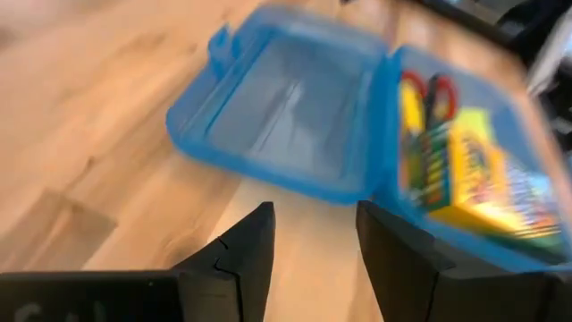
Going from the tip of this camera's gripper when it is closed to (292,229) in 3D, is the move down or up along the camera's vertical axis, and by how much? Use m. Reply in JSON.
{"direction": "down", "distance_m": 0.024}

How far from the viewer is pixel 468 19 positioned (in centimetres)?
53.6

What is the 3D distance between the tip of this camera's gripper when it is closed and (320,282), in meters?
0.08

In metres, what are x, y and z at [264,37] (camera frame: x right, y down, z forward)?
(-0.026, -0.140, 0.320)

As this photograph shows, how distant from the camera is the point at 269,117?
9.68 inches

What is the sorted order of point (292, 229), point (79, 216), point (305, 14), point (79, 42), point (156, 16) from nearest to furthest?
point (79, 216), point (292, 229), point (79, 42), point (156, 16), point (305, 14)

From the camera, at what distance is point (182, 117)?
207mm

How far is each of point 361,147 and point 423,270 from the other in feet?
0.65

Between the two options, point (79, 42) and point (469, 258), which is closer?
point (469, 258)

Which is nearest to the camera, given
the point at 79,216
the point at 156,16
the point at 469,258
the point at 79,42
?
the point at 469,258

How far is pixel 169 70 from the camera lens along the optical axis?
24.1 cm

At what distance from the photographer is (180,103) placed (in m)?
0.21

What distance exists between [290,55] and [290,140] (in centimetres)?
12.6

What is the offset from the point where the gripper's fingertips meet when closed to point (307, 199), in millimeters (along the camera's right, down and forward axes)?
(4, 6, 99)

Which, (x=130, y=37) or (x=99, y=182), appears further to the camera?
(x=130, y=37)

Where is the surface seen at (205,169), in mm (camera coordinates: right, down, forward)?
(-56, 4, 194)

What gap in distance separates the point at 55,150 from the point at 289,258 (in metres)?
0.15

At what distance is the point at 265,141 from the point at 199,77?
3.01 inches

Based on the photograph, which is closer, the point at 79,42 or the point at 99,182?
the point at 99,182

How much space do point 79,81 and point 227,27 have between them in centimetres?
16.3

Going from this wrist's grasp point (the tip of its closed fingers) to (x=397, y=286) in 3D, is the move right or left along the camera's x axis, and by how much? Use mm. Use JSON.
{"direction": "right", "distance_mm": 18}

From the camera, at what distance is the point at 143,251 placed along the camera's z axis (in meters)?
0.15

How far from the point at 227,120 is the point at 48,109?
11.4cm

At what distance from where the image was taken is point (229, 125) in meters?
0.23

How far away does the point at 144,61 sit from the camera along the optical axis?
237 millimetres

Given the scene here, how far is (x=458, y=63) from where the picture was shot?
0.46 m

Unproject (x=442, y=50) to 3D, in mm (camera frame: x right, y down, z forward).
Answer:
(257, -189, 479)
